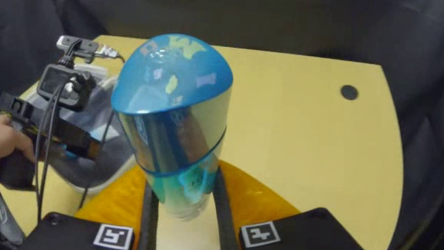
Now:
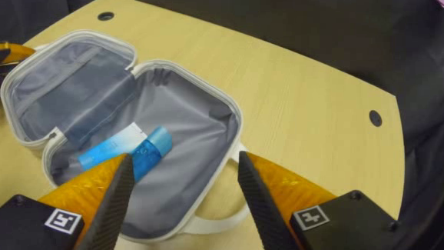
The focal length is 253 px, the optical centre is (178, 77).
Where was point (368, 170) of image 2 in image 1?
[324, 145]
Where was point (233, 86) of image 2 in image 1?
hidden
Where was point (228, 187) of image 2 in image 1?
hidden
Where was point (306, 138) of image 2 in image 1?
[252, 122]
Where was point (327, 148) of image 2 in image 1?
[275, 129]
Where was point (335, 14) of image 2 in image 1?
[280, 8]
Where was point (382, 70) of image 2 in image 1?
[347, 48]
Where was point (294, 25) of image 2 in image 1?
[249, 28]
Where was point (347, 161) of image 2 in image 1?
[298, 139]
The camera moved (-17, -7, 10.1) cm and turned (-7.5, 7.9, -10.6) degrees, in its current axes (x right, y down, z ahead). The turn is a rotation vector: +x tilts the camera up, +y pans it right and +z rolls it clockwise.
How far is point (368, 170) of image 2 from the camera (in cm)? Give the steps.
In image 1: (324, 145)
Lens distortion: too large to triangulate
Estimated depth ≈ 34.3 cm
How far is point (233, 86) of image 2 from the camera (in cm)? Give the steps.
In image 1: hidden, so can't triangulate
Estimated depth ≈ 52.2 cm
